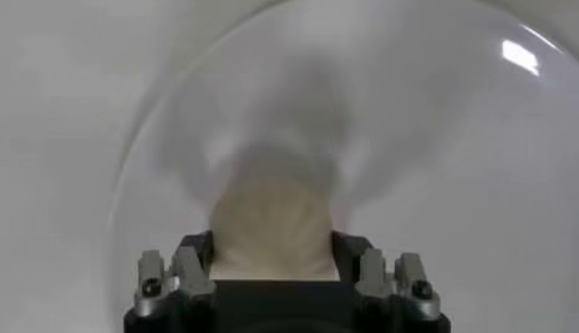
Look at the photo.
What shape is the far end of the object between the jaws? Rounded, like a dome.
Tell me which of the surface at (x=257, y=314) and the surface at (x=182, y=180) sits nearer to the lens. The surface at (x=257, y=314)
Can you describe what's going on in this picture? A black and grey gripper is holding a pale, rounded object over a glossy white dish. The dish rests on a light-coloured surface, with soft shadows falling across it and a bright reflection near its upper right edge.
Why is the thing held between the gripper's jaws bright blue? It isn't blue; the thing between the jaws is a pale cream or beige colour.
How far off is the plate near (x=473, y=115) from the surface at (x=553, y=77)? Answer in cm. About 4.9 centimetres
